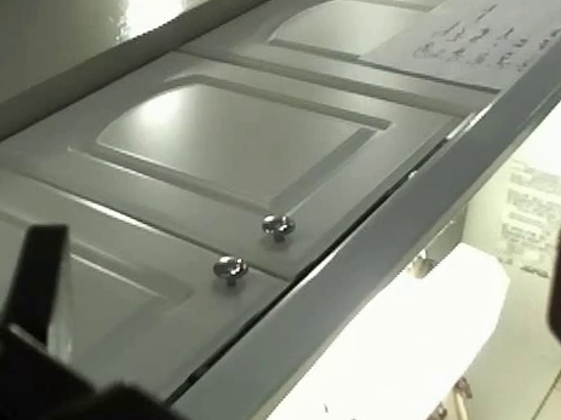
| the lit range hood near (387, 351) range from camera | 78 cm |
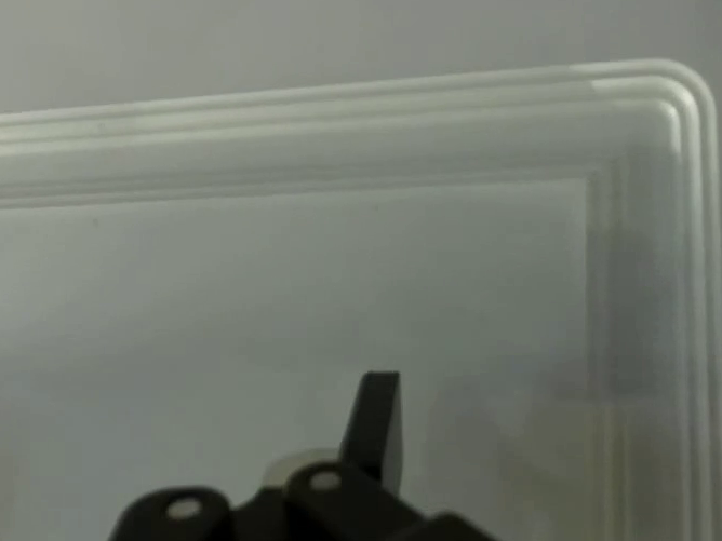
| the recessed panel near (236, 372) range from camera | 21 cm |
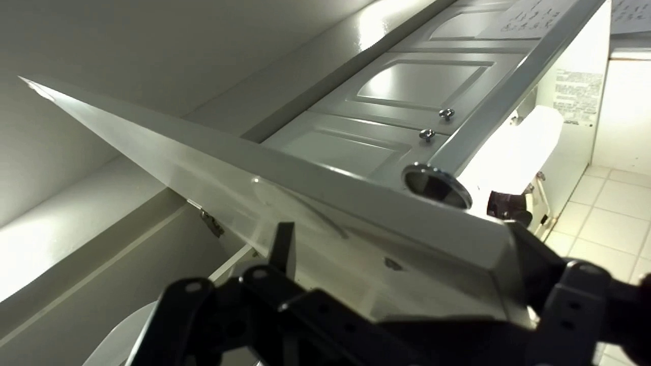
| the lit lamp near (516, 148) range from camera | 68 cm |
